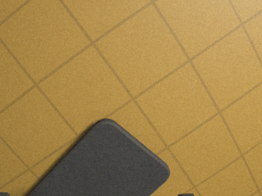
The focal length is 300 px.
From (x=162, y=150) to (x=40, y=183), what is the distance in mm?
101

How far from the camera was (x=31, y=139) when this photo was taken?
0.711 feet

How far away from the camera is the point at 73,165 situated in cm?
21.9

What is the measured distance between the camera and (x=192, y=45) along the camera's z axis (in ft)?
0.691

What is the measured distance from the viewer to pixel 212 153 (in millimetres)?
242

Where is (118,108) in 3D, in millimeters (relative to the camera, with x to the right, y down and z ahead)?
(-10, 7, 218)

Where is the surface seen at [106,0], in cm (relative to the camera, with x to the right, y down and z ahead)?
(-1.5, -6.6, 19.3)

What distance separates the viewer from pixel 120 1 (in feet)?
0.639

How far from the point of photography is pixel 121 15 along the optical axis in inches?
7.79

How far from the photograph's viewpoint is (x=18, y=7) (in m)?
0.186

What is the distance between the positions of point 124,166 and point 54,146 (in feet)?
0.182

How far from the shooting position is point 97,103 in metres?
0.215
